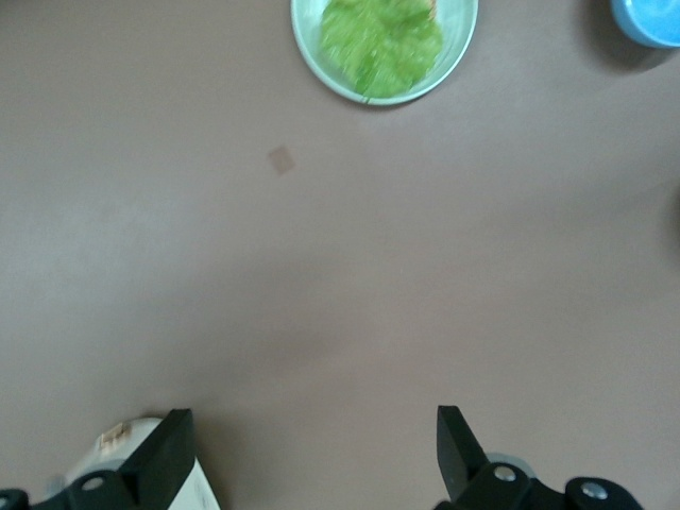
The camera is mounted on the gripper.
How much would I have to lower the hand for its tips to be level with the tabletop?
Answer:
14.1 in
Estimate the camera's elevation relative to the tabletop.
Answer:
20.0 in
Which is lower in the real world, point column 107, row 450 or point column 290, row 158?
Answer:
point column 290, row 158
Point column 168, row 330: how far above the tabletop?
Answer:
0.0 in
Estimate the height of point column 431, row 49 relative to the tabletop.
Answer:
1.3 in
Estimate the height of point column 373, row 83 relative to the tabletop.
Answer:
1.2 in
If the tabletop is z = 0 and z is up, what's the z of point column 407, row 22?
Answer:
1.2 in
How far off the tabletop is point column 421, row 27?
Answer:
1.2 in
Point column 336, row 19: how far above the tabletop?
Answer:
1.4 in
